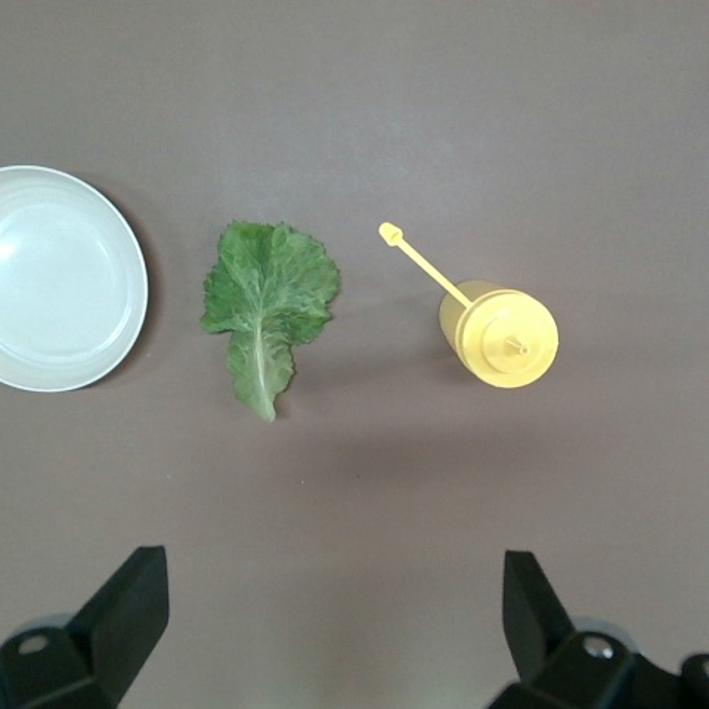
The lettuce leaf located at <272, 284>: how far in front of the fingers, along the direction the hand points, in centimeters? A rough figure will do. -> 35 cm
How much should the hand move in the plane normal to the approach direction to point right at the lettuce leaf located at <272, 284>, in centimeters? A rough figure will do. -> left by 8 cm, then up by 8 cm
